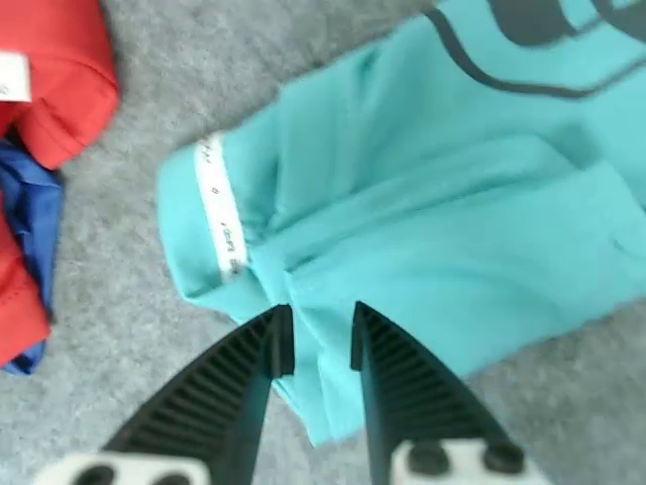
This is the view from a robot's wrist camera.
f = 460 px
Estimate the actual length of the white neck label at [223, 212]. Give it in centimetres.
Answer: 5.1cm
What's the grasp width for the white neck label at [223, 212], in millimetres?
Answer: 12mm
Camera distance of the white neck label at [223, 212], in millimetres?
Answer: 167mm
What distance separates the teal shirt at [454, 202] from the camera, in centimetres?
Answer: 16.2cm
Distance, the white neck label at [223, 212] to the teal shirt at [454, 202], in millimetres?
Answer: 83mm
